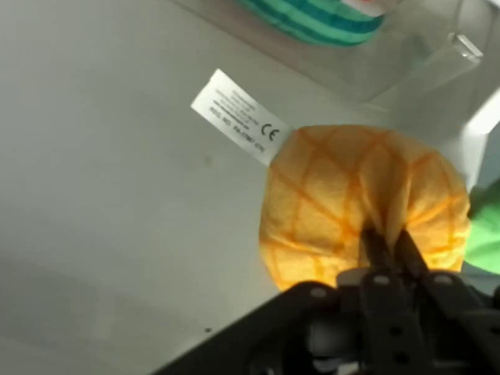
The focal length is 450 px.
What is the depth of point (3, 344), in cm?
25.3
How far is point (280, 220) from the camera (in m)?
0.17
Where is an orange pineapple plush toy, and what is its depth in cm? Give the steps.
Position in the image: (356, 178)
Edges: (261, 211), (467, 193)
Span in pixels = sqrt((467 - 261)**2 + (211 - 193)**2) = 207 px
Real span ~ 7.9 cm
Distance from the camera = focal length * real span / span in pixels = 450 * 7.9 / 207 = 17.2 cm
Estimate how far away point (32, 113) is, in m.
0.27
